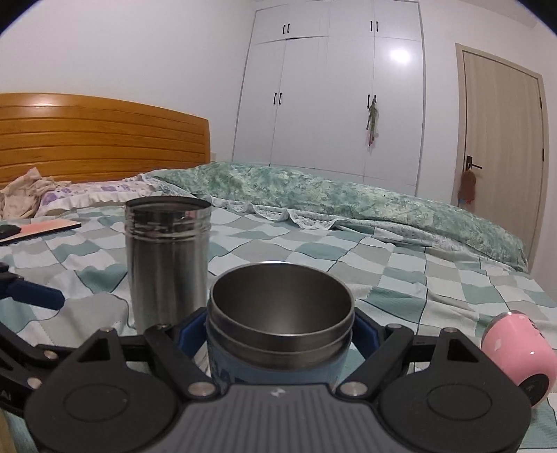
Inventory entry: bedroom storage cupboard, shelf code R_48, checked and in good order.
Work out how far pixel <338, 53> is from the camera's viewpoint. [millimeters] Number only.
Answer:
1762
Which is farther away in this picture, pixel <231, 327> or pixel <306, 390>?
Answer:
pixel <231, 327>
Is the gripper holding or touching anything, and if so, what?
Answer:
It appears to be holding a round, shiny metal container with a bluish lower part between its black fingers.
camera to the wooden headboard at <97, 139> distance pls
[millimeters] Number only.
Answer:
1100
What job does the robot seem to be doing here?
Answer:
It seems to be handling a shiny metal, cup-like container above a bed.
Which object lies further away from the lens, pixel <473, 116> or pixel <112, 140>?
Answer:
pixel <473, 116>
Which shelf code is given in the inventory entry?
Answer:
The shelf code given is R_48.
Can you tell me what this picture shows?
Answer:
A black gripper is at a shiny metal container over a bed with a green and white checked cover, with another metal container, a pink object, a wooden headboard, white cupboards and a door also in view.
